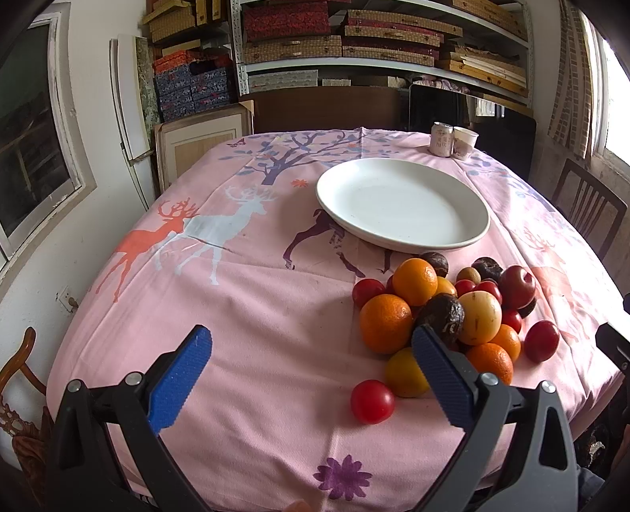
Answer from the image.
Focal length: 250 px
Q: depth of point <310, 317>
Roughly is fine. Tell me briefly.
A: About 215 millimeters from the camera.
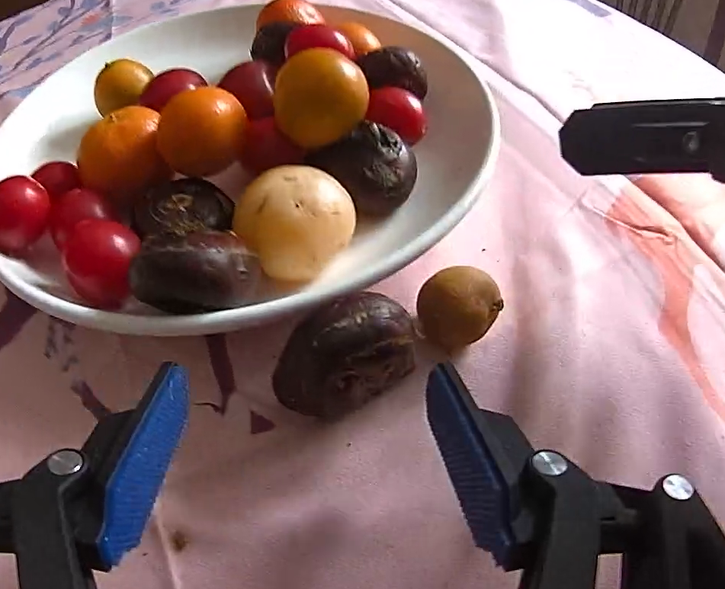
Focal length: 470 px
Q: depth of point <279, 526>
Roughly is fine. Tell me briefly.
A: About 123 millimeters from the camera.
